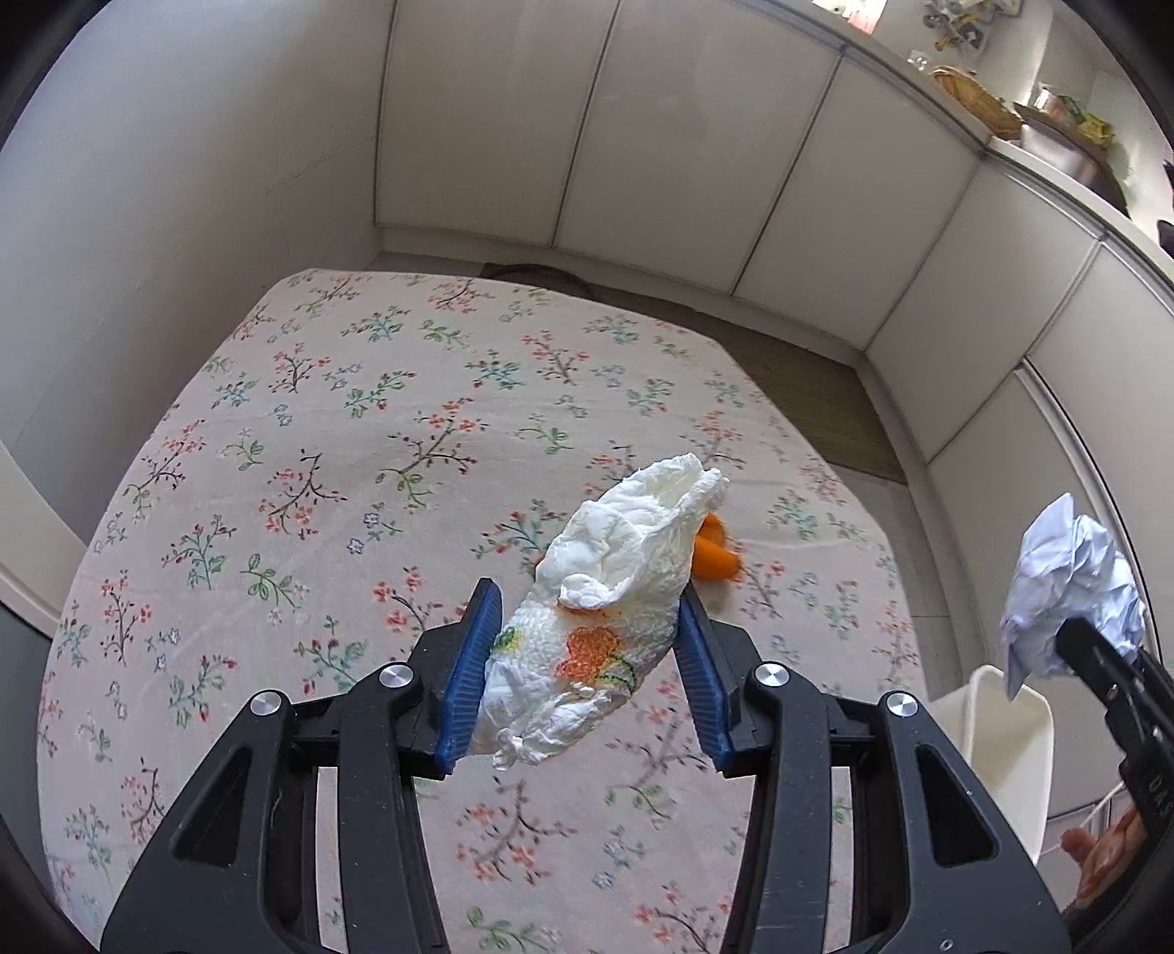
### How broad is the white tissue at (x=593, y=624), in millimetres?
about 36 mm

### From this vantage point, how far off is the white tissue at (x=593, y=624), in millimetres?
about 96 mm

